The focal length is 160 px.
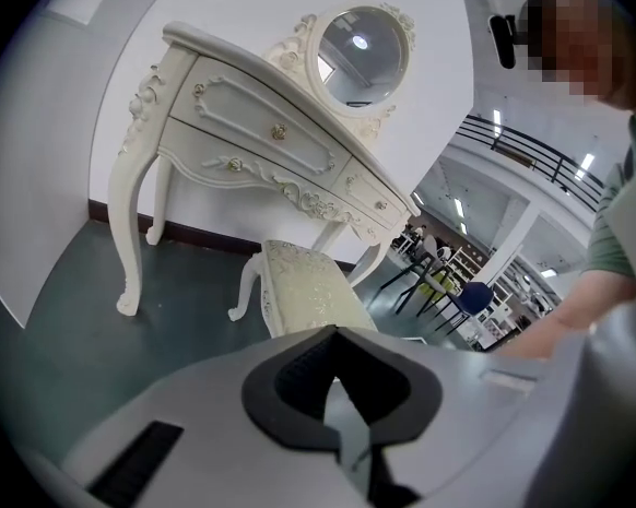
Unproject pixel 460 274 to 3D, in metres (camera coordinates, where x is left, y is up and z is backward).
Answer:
(-5.160, -0.823, -4.797)

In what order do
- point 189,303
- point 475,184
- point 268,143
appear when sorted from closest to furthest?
point 268,143 < point 189,303 < point 475,184

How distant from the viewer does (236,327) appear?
634mm

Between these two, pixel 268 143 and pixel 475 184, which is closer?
pixel 268 143

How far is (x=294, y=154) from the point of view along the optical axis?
327mm

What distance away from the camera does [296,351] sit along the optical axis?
8.0 centimetres

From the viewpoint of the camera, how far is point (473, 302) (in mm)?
1541

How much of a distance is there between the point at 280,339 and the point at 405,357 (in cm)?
7.0

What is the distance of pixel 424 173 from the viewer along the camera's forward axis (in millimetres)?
1126

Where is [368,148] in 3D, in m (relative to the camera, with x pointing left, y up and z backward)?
(-0.272, 0.583, -0.779)

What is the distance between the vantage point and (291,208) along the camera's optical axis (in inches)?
35.76

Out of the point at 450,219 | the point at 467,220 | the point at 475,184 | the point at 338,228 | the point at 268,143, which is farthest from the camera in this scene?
the point at 450,219

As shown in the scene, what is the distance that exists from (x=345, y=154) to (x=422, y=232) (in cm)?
604.8

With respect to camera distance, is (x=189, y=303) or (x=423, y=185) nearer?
(x=189, y=303)

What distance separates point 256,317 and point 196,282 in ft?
1.03

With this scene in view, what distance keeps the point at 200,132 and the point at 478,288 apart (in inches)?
109.42

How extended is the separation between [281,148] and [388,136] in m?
0.81

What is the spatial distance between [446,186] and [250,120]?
520.8 centimetres

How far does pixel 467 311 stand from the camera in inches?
57.25

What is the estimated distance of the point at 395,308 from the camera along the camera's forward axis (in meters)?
1.51

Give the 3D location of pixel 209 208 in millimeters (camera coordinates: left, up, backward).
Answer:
(525, 214, -708)

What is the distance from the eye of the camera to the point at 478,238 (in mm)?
4491

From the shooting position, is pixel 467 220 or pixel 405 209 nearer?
pixel 405 209
